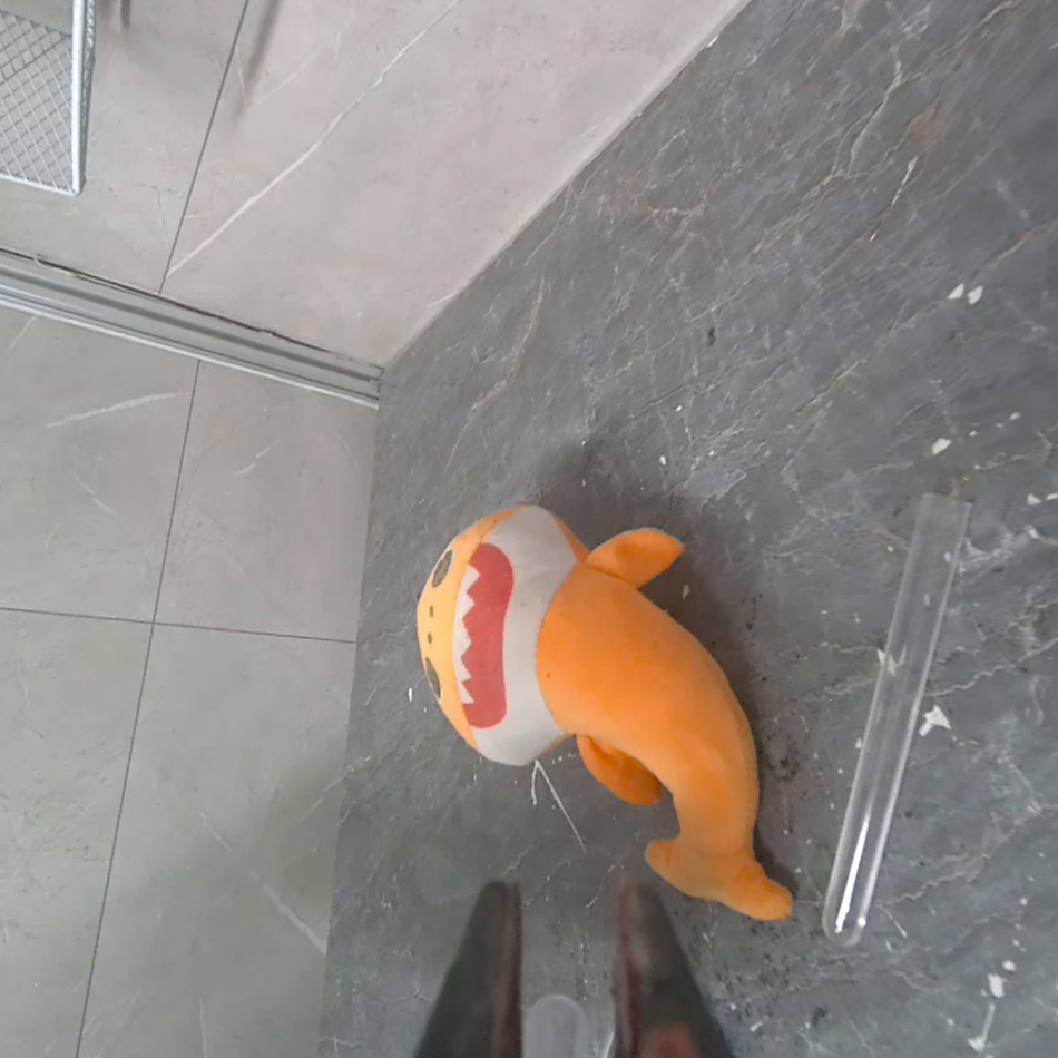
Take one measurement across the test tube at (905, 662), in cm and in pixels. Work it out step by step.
Physical size ≈ 15.2 cm
Edge pixels: (836, 941), (946, 498)
Apparent size = sqrt((946 - 836)^2 + (941 - 498)^2) = 456 px
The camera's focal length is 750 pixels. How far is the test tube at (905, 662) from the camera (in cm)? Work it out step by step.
Depth = focal length * physical size / apparent size = 750 * 15.2 / 456 = 25.0 cm
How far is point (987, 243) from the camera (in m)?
0.267
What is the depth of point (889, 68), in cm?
31.4
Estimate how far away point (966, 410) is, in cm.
26.2
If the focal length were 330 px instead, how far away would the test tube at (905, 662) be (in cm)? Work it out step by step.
Depth = focal length * physical size / apparent size = 330 * 15.2 / 456 = 11.0 cm
